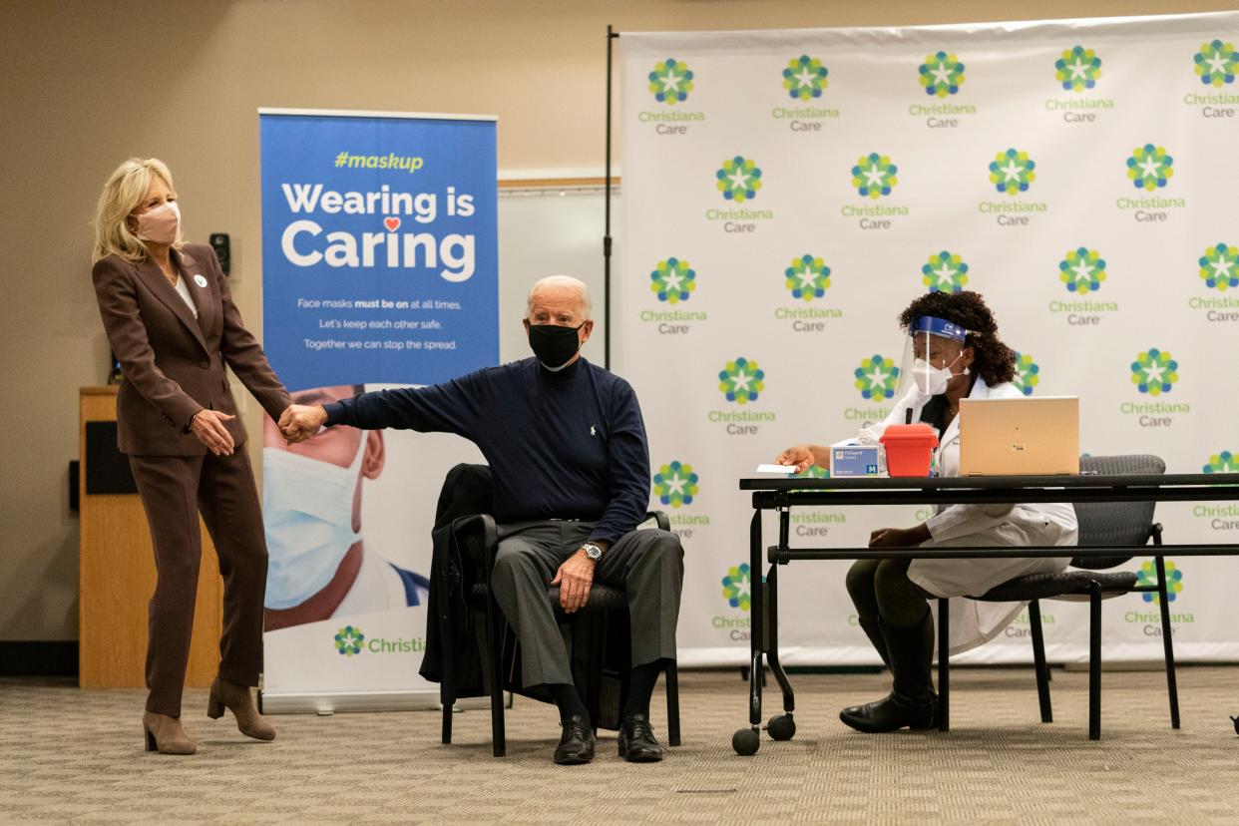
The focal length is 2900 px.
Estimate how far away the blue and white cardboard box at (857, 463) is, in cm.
708.6
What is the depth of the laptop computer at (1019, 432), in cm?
686.3
